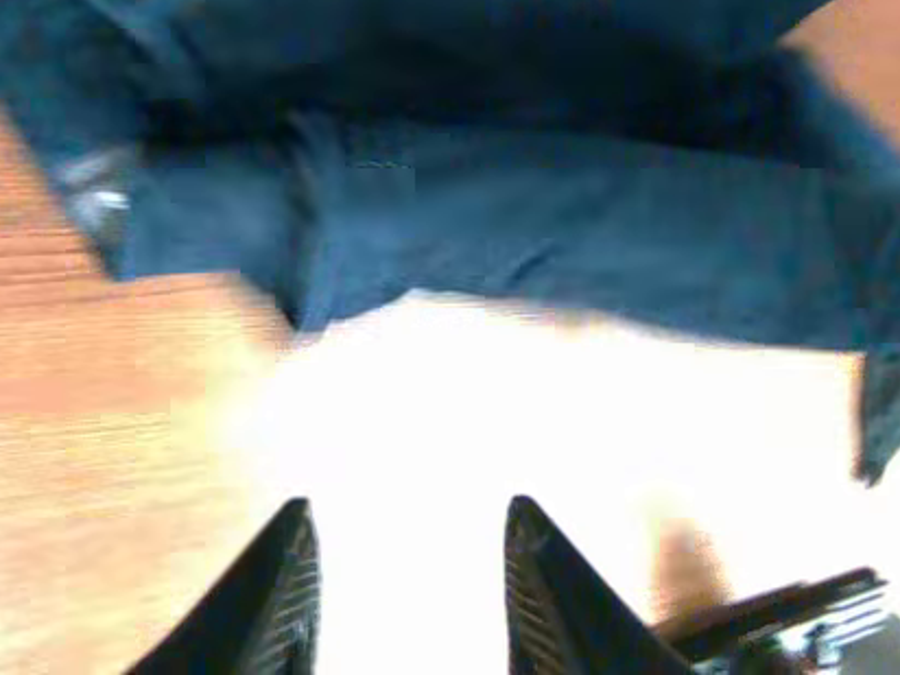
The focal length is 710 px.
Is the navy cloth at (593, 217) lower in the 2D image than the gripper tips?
No.
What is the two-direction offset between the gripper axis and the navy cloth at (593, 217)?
To line the gripper up with the navy cloth at (593, 217) in its own frame, it should move 3 inches to the right and 1 inch down.
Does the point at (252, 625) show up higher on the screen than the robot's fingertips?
No.
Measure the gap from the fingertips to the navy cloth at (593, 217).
The fingertips are 8 inches from the navy cloth at (593, 217).
